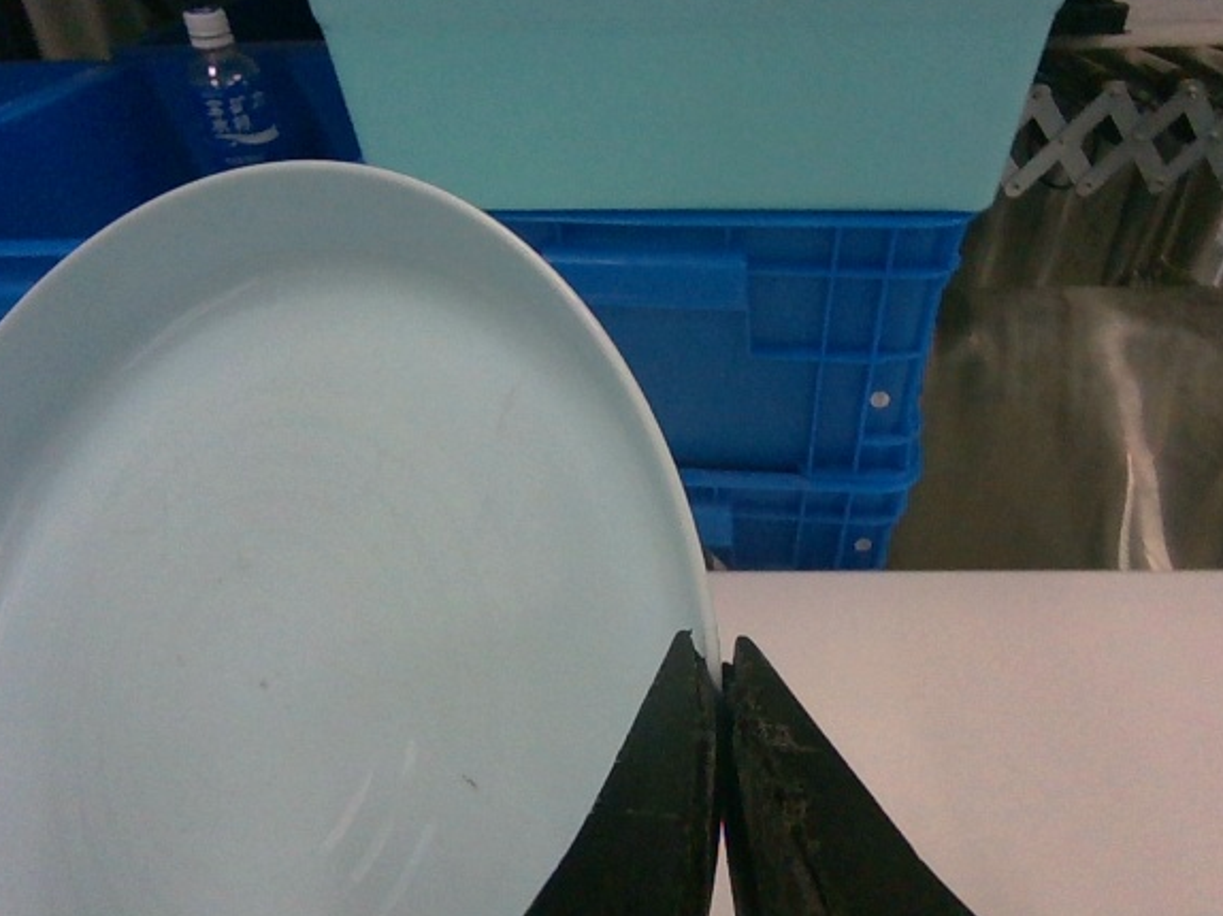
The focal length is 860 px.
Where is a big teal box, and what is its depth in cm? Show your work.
Pixel: (525, 73)
Edge pixels: (337, 73), (1032, 73)
Size in pixels = 1032 - 337 = 695 px
Physical size ~ 30.2 cm
Depth = focal length * physical size / size in pixels = 860 * 30.2 / 695 = 37.4 cm
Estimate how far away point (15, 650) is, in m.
0.16
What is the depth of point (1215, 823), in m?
0.38
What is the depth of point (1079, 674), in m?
0.44
